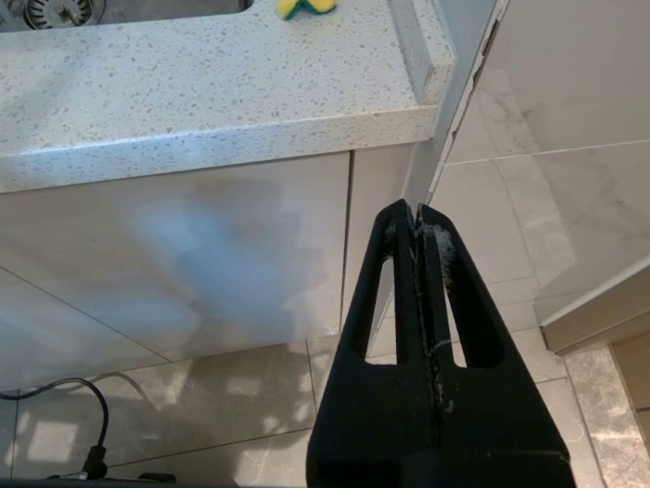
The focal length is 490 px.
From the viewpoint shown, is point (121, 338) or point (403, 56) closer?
point (403, 56)

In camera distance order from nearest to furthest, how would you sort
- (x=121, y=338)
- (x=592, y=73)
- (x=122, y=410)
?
(x=592, y=73) → (x=121, y=338) → (x=122, y=410)

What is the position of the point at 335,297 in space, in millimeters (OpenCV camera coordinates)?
(17, 79, 730)

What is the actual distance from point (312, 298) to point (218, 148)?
0.433 meters

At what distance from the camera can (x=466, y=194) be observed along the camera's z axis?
0.381 metres

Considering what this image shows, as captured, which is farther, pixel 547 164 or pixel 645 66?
pixel 547 164

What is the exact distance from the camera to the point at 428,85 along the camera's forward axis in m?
0.270

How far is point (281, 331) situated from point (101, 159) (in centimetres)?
61.1

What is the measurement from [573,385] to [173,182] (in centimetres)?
82.3

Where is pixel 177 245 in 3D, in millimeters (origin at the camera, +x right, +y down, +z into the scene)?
(-140, 1, 484)

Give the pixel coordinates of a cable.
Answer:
[70,381]

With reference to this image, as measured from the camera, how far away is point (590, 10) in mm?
219

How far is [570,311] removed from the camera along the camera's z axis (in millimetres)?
780

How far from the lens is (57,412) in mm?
1047

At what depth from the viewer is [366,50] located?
30.8cm

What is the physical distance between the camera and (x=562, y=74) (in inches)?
10.19

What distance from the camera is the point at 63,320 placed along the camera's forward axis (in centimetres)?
66.3

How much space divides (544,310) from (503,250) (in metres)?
0.342
